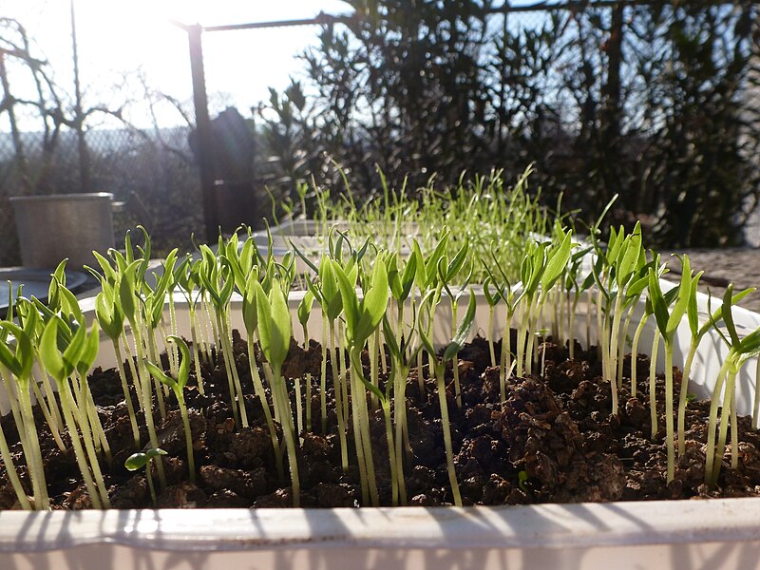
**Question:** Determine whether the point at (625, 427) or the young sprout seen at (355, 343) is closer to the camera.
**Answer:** the young sprout seen at (355, 343)

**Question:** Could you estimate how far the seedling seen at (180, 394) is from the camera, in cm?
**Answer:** 32 cm

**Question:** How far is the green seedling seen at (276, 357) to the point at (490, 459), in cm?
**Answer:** 9 cm

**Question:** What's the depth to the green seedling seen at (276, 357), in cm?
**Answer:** 30 cm

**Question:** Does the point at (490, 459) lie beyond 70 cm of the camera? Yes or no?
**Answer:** no

